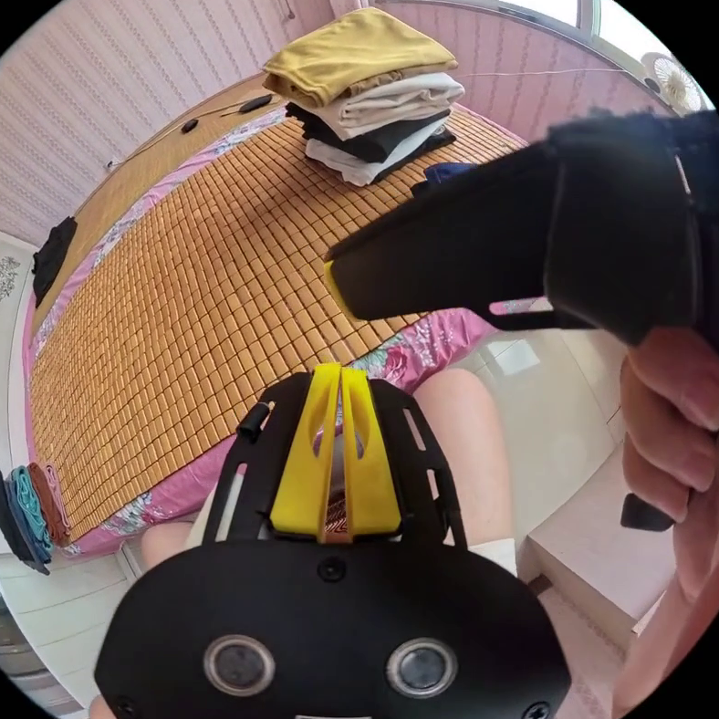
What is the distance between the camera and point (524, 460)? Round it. 100 cm
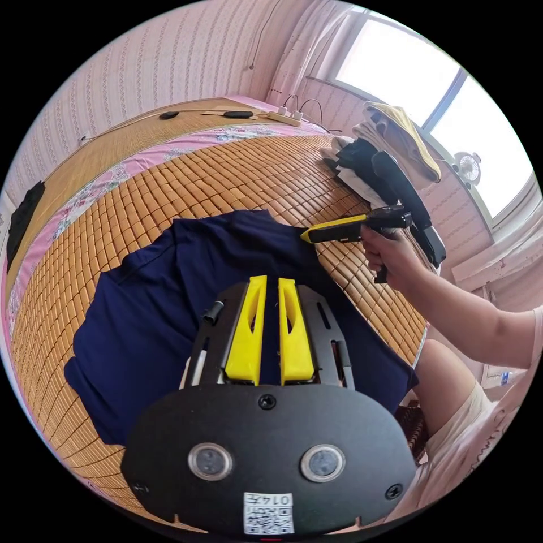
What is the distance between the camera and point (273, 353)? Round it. 24 cm
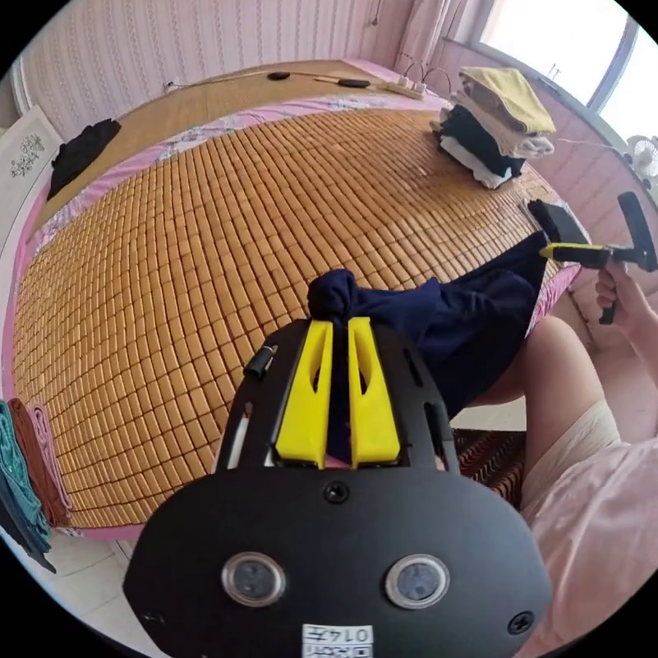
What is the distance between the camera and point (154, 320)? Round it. 40 cm
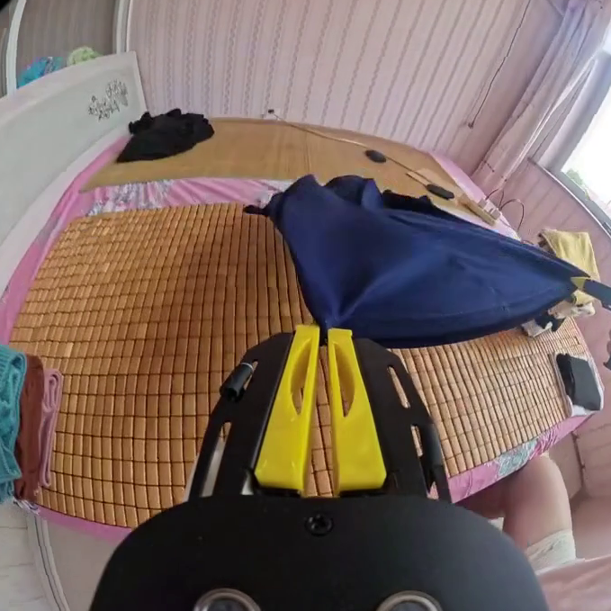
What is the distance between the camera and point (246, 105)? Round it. 147 cm
